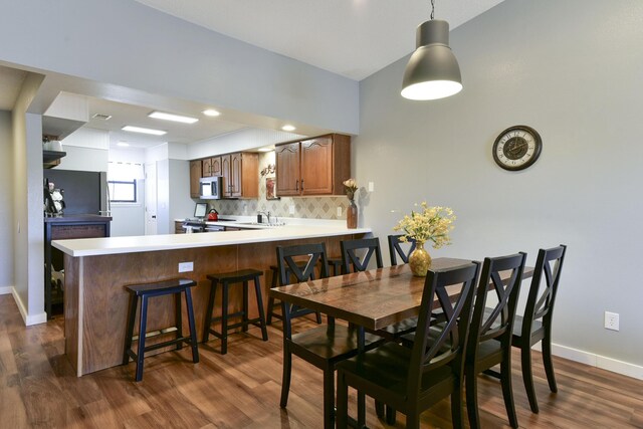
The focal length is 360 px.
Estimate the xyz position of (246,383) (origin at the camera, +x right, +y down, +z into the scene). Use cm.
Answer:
(-51, 116, 244)

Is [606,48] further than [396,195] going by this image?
No

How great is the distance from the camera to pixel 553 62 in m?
2.92

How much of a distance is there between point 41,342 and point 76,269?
3.78 ft

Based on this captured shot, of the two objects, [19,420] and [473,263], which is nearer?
[473,263]

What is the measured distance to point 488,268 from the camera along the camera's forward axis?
165 centimetres

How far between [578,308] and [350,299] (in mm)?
2229

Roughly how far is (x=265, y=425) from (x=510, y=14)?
3.72 m

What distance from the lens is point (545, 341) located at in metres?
2.27

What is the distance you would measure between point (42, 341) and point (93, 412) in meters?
1.54

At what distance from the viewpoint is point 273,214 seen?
6070mm

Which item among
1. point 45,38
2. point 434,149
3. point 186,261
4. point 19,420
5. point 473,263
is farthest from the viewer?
point 434,149

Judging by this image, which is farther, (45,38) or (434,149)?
(434,149)

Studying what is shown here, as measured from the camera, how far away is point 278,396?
2.28m

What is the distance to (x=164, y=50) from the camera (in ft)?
9.41

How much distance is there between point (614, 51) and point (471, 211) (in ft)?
5.25

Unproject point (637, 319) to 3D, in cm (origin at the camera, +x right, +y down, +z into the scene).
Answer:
(228, 76, 257)

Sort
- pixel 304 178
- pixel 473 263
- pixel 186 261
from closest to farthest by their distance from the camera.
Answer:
1. pixel 473 263
2. pixel 186 261
3. pixel 304 178

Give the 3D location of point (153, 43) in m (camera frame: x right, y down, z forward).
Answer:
(-1.32, -1.34, 2.80)

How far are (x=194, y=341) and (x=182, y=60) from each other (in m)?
2.27

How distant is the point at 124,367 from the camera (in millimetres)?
2664

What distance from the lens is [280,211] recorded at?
5926 mm

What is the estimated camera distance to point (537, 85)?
3.01 meters
